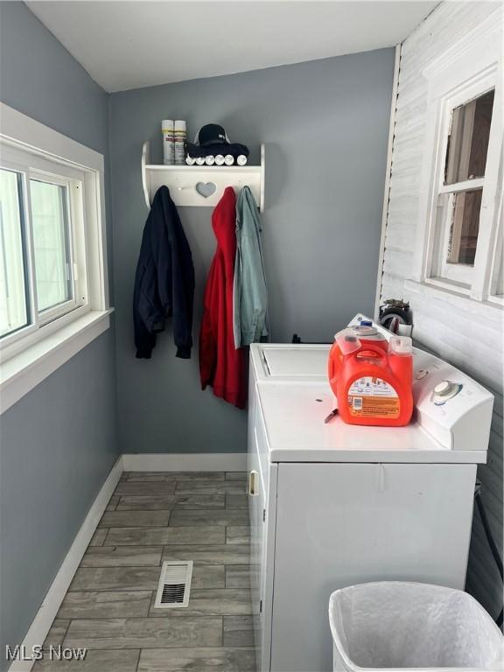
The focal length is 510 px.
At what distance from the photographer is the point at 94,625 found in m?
1.91

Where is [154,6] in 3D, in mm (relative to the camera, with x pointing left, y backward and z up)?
(329, -1732, 1111)

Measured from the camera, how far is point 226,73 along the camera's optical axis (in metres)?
2.56

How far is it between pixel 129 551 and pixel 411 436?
148cm

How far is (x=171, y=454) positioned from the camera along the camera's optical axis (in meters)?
3.03

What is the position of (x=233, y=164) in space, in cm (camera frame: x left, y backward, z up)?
(9, -256, 85)

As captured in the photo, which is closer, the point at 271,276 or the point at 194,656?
the point at 194,656

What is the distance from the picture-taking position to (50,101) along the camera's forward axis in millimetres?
1839

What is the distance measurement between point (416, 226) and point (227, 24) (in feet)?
3.65

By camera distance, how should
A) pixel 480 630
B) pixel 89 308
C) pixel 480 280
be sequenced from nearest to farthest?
pixel 480 630 < pixel 480 280 < pixel 89 308

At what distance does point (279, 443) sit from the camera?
1383 mm

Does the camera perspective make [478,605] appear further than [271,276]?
No

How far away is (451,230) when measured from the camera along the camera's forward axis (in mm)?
2051

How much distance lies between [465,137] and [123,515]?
7.48 feet

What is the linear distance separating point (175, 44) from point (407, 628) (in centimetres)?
224

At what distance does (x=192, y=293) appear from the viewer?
2.73 metres

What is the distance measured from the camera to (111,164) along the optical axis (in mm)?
2680

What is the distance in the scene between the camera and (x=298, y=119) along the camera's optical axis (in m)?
2.64

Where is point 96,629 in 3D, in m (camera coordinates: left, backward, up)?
(0.57, -1.88, -1.08)

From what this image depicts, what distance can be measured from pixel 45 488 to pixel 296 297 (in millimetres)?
1596

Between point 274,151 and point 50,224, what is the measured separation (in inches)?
46.7

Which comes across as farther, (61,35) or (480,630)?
(61,35)

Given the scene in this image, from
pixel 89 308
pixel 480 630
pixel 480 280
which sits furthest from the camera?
pixel 89 308
